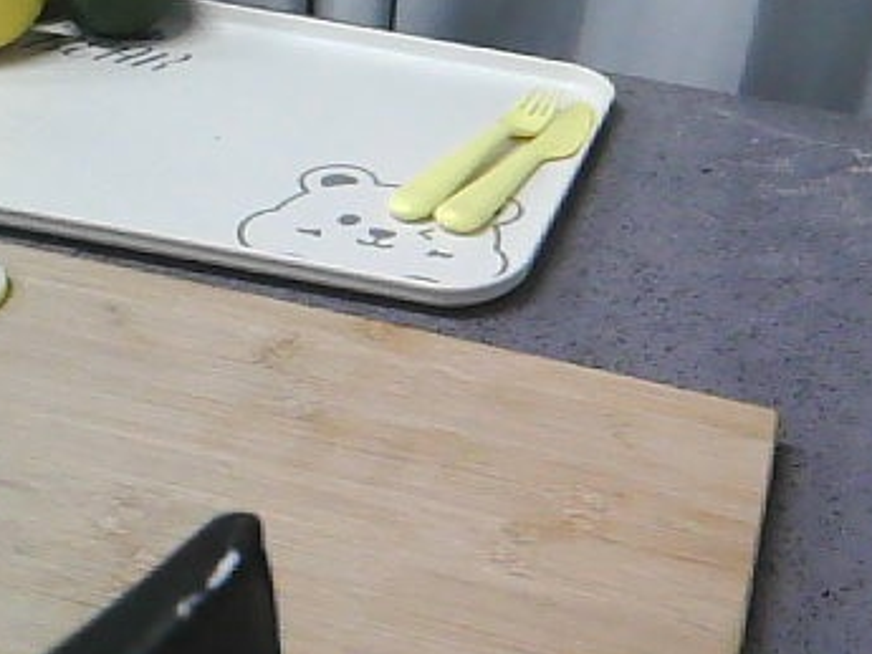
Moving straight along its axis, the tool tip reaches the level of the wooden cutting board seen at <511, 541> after 8.2 in.
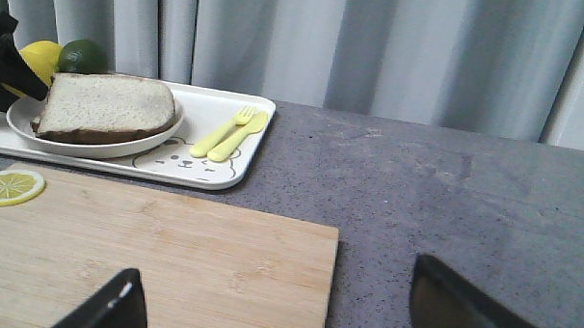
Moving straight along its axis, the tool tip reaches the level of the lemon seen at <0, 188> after 11.4 in.
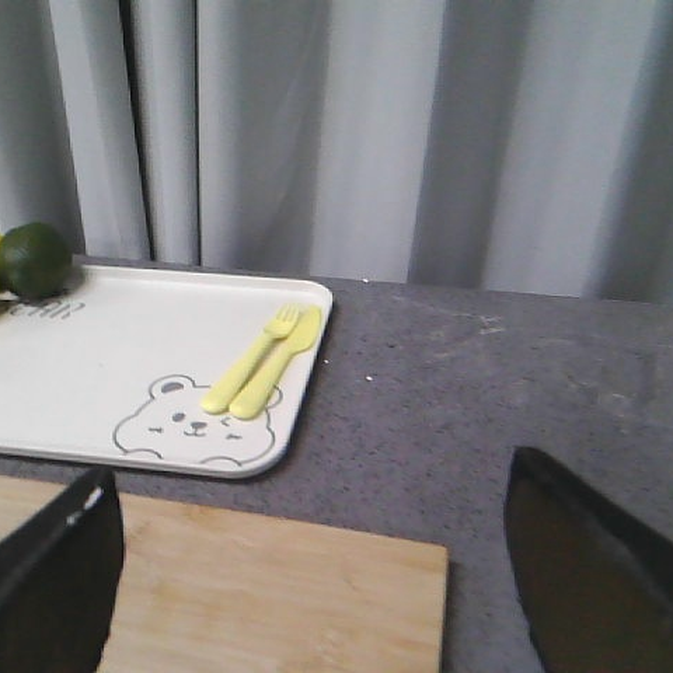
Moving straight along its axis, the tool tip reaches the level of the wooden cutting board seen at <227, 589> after 7.5 in.
